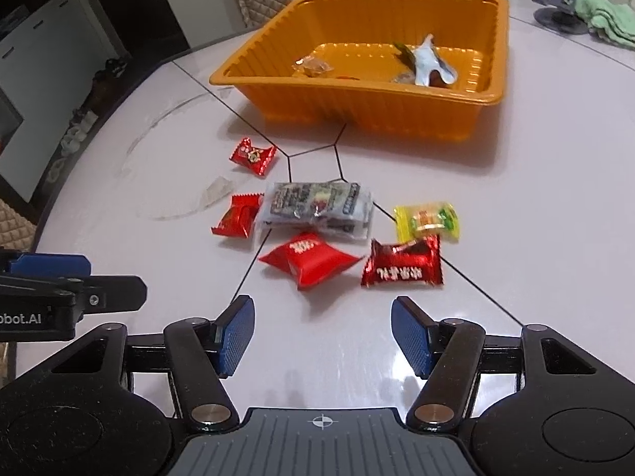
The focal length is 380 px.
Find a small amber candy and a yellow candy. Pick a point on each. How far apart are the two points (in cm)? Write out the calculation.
Small amber candy: pixel (313, 65), depth ≈ 42.8 cm
Yellow candy: pixel (426, 221), depth ≈ 26.3 cm
Offset in the image plane ≈ 19.9 cm
Depth offset = 42.8 - 26.3 = 16.5 cm
Distance = √(offset in the image plane² + depth offset²) = √(19.9² + 16.5²) = 25.9 cm
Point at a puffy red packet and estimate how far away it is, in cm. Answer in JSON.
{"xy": [310, 260], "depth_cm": 24.2}
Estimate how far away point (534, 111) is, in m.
0.322
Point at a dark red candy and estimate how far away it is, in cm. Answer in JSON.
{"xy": [401, 264], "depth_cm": 24.7}
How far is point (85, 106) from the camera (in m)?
2.259
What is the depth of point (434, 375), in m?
0.069
